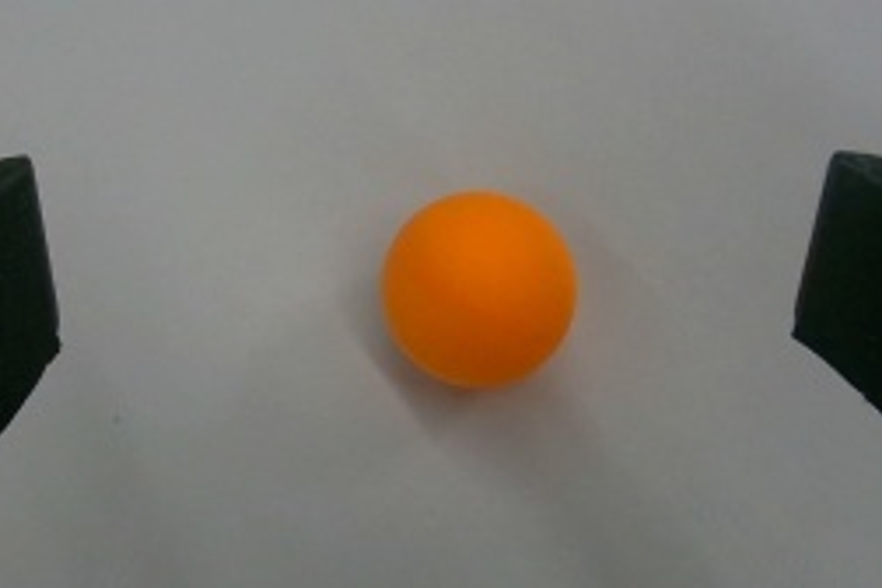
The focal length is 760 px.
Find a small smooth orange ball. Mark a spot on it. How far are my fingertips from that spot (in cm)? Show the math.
Where the fingertips would meet: pixel (429, 254), depth ~ 11.2 cm
Small smooth orange ball: pixel (477, 274), depth ~ 14.2 cm
Ahead = object depth - fingertip depth = 14.2 - 11.2 = 3.0 cm
Right of the fingertips ~ 1.2 cm
Down from the fingertips ~ 0.6 cm
Total distance = sqrt(ahead**2 + right**2 + down**2) = sqrt(3.0**2 + 1.2**2 + 0.6**2) = 3.3 cm
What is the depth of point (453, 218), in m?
0.150
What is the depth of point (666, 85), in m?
0.196
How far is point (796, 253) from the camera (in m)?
0.177
